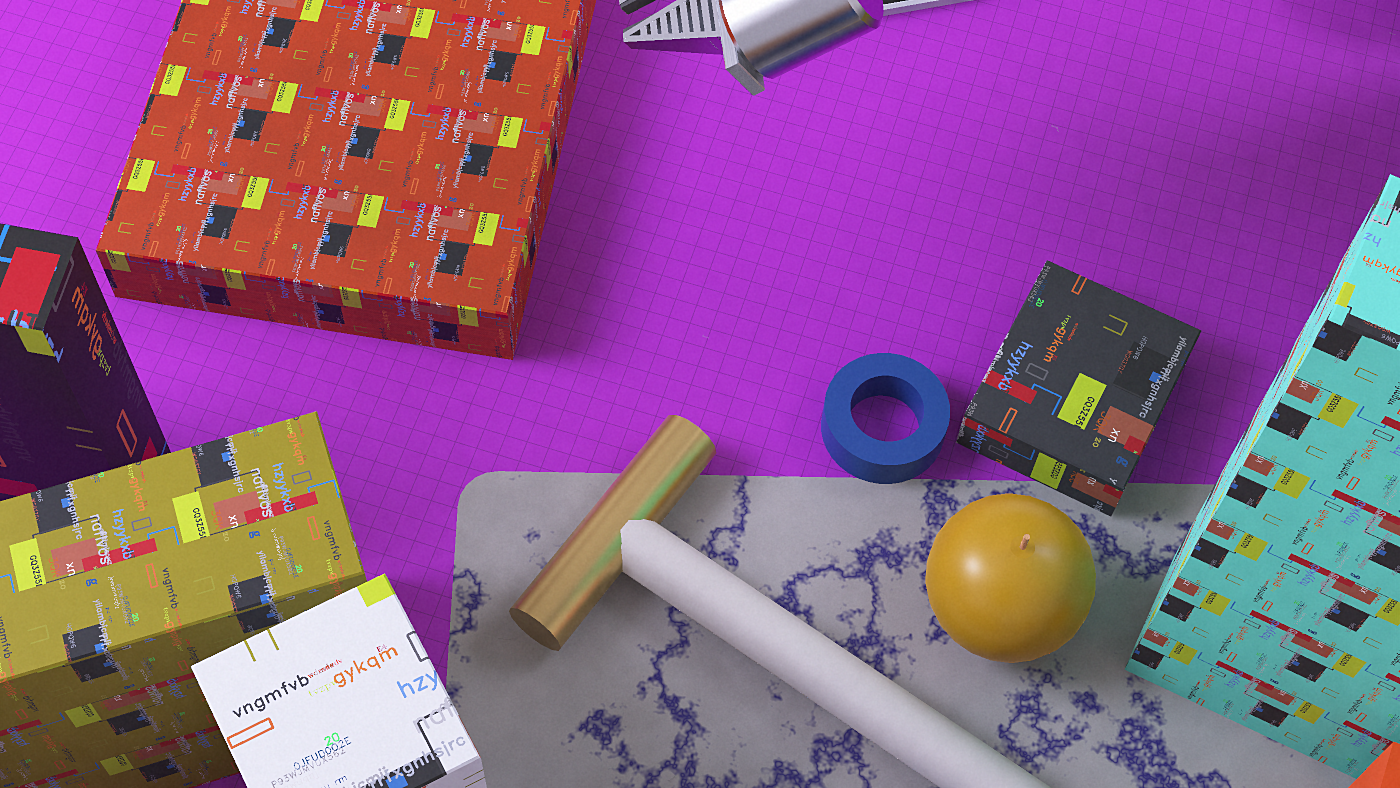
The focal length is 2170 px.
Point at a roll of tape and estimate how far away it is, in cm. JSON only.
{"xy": [897, 385], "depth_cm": 94.8}
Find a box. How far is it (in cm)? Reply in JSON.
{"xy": [1077, 387], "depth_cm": 93.0}
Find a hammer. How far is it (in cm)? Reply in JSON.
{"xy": [740, 615], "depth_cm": 88.2}
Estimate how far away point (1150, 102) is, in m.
1.036
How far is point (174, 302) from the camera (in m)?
0.966
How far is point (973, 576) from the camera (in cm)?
85.8
